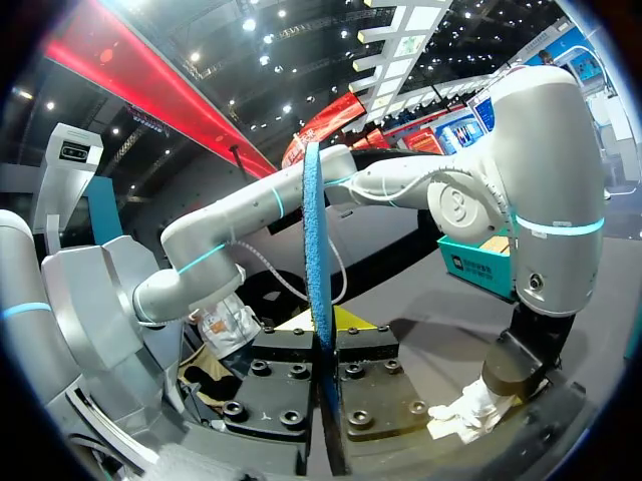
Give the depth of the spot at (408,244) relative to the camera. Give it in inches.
About 107.8 inches.
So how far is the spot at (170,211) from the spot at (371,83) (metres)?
About 7.973 metres.
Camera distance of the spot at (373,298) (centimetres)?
About 90.4 centimetres.
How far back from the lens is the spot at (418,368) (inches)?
About 15.4 inches.
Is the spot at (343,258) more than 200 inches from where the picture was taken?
No.
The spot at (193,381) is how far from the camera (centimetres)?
About 122.8 centimetres.
